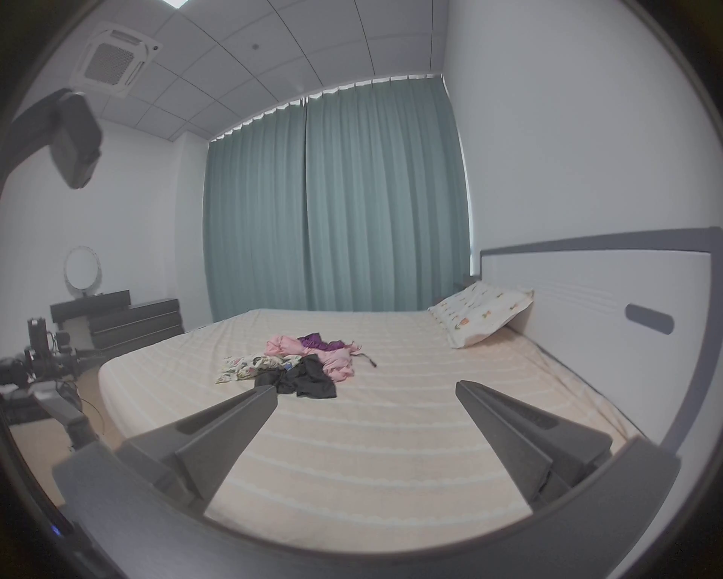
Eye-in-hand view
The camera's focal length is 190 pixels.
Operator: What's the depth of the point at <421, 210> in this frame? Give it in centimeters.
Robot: about 168.4 centimeters
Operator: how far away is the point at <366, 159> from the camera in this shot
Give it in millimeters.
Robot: about 1708 millimeters
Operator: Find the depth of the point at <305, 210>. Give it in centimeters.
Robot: about 192.9 centimeters
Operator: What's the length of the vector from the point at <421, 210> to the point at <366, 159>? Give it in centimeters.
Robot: about 75.4 centimeters
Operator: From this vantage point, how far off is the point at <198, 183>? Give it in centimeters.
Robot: about 207.1 centimeters
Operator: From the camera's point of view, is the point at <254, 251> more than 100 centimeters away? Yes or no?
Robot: yes
